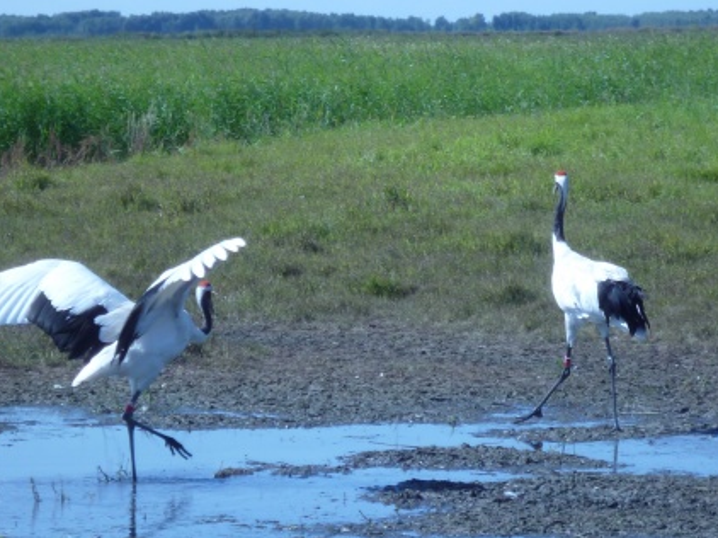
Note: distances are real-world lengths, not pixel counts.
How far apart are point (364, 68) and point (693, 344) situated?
123 ft

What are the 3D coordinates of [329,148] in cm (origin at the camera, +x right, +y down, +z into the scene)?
(-39, -158, 4092)

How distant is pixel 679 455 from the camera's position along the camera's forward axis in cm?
1680

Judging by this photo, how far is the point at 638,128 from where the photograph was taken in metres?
42.0

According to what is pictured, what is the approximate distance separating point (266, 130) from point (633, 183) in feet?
50.0

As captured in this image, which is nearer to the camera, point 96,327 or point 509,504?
point 509,504

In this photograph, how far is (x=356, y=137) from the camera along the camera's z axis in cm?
4391

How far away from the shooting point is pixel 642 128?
4201cm

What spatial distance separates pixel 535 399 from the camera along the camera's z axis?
783 inches

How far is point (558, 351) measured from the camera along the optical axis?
22758 millimetres

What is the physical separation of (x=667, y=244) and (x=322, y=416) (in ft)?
30.2

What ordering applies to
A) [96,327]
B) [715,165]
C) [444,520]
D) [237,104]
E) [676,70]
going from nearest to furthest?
[444,520]
[96,327]
[715,165]
[237,104]
[676,70]

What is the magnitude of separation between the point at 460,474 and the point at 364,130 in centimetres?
3060

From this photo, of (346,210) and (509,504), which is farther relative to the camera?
(346,210)

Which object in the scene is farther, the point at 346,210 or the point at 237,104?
the point at 237,104

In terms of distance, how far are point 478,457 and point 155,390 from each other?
443 centimetres

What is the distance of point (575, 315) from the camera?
792 inches

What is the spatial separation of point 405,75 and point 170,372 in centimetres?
3601

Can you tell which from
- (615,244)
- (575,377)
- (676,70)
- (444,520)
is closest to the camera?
(444,520)

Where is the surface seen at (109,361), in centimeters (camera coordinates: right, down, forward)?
(-138, 51, 1722)

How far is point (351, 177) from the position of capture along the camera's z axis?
35069mm

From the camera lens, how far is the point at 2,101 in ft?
136

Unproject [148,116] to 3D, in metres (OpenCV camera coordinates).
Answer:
(-2.95, -2.14, 43.85)
